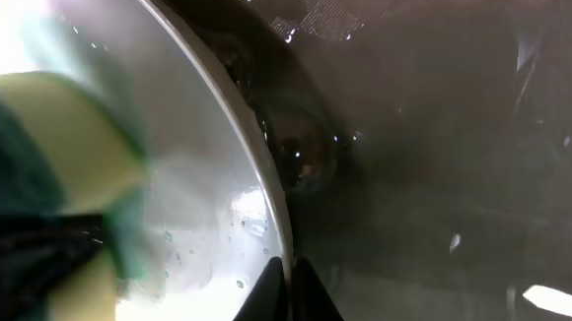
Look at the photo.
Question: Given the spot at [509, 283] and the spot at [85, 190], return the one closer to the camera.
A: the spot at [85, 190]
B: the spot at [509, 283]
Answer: B

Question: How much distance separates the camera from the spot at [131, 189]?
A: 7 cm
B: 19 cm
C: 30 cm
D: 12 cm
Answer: D

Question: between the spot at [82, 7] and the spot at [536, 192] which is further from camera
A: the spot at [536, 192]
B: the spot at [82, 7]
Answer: B

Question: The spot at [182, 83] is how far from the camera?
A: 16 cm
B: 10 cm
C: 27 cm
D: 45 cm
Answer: B

